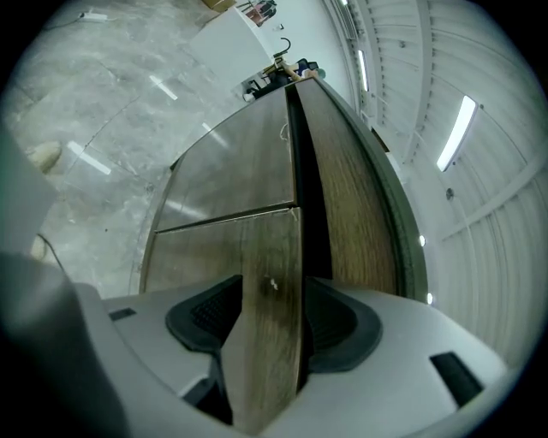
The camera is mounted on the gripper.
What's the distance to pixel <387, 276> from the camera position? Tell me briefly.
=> I'd say 2.7 inches.
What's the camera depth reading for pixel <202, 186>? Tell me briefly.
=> Approximately 9.9 inches.
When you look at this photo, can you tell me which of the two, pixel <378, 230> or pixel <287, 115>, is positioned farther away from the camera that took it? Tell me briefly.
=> pixel <287, 115>
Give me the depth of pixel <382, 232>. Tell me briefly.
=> 3.2 inches.
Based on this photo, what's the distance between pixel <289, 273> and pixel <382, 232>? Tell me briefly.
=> About 3.3 inches, straight-line.
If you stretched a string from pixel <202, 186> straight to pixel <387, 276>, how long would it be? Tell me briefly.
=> Roughly 12.2 inches.
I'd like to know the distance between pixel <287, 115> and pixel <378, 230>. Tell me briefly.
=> It comes to 9.3 inches.
